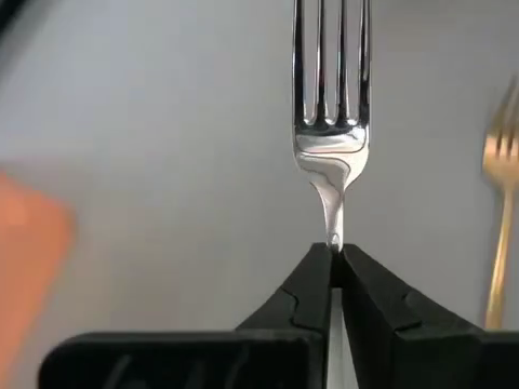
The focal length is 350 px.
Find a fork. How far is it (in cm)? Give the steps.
Position in the image: (330, 138)
Endpoints: (293, 126), (369, 126)
Apparent size = 369 − 293 = 76 px
Physical size ≈ 2.3 cm
Depth = focal length × physical size ÷ apparent size = 350 × 2.3 ÷ 76 = 10.6 cm
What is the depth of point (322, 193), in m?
0.107
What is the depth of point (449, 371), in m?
0.042
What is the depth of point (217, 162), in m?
0.218
